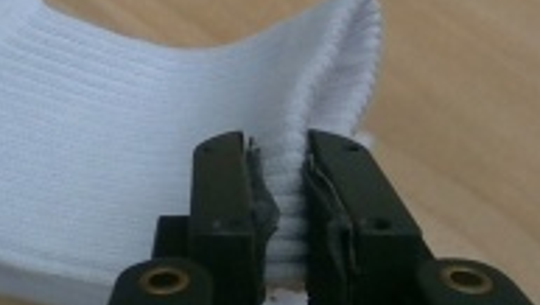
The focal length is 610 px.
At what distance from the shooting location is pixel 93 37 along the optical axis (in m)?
0.169

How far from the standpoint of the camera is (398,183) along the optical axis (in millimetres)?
185

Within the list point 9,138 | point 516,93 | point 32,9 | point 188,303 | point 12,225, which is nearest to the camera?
point 188,303

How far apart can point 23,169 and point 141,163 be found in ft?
0.094

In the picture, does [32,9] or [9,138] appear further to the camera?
[32,9]

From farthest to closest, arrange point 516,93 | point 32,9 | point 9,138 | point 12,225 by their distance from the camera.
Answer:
point 516,93 > point 32,9 > point 9,138 > point 12,225

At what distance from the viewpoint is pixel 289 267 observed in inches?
3.51

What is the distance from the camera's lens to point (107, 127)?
0.155m

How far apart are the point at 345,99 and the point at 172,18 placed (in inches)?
3.75

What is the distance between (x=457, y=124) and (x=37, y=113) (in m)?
0.125

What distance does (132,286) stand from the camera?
67 millimetres

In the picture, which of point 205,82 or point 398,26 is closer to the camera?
point 205,82

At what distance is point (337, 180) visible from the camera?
8.5cm

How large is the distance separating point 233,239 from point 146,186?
0.241ft

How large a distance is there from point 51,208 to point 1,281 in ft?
0.138

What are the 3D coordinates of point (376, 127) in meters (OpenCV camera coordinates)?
(0.033, -0.008, 0.193)

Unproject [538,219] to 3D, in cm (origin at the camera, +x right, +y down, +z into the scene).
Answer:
(7.7, 1.9, 18.1)

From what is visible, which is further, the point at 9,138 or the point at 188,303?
the point at 9,138

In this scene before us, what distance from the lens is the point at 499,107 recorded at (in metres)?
0.197

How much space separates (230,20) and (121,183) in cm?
8.8

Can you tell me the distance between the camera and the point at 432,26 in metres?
0.210

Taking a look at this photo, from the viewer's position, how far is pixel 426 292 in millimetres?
68

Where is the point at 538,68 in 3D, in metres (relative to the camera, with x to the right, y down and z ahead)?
(0.087, -0.027, 0.204)
